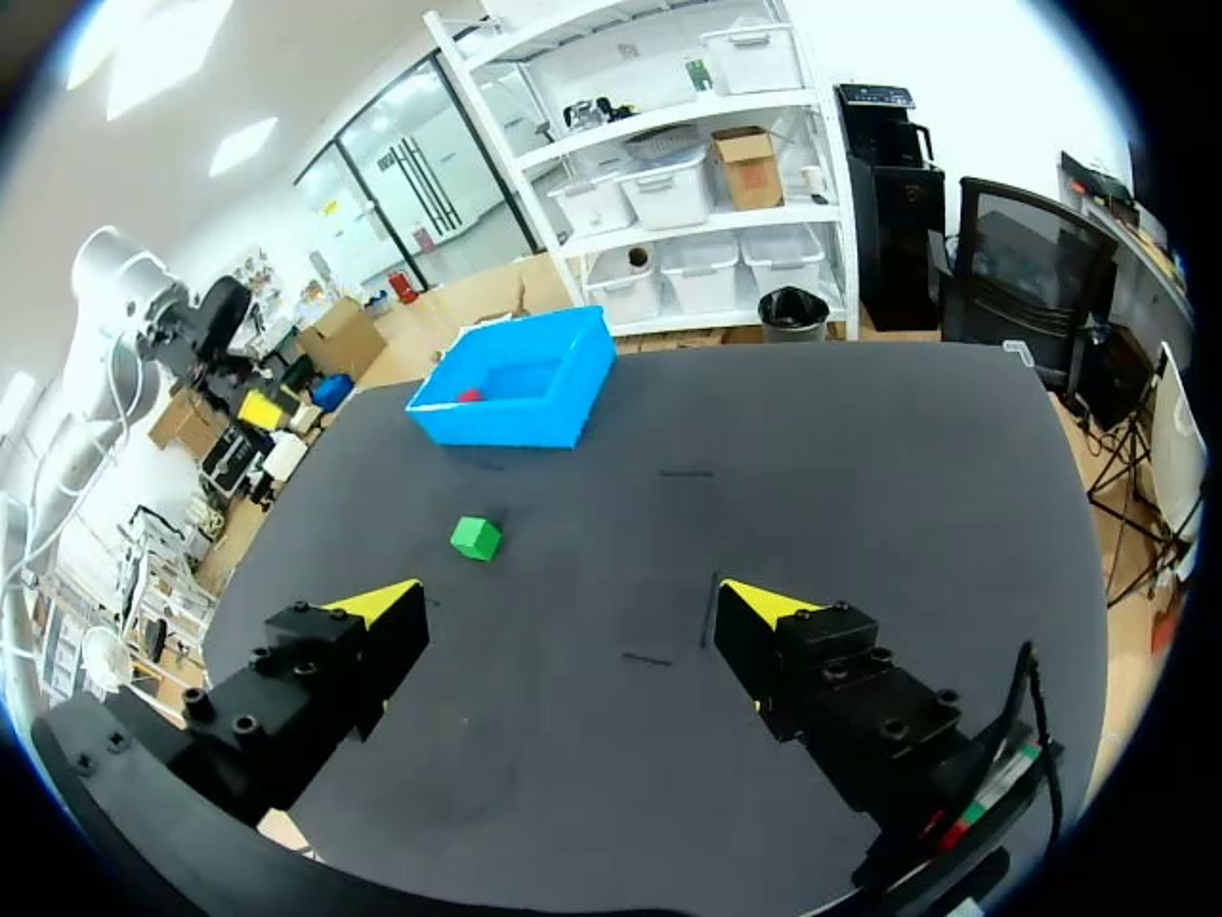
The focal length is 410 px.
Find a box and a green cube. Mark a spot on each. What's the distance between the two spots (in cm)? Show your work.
Box: at (518, 415), depth ≈ 39.9 cm
Green cube: at (474, 541), depth ≈ 34.4 cm
Offset in the image plane ≈ 12.0 cm
Depth offset = 39.9 - 34.4 = 5.5 cm
Distance = sqrt(offset in the image plane^2 + depth offset^2) = sqrt(12.0^2 + 5.5^2) = 13.2 cm
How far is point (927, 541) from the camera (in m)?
0.21
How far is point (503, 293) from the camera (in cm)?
283.2
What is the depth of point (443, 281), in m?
3.85
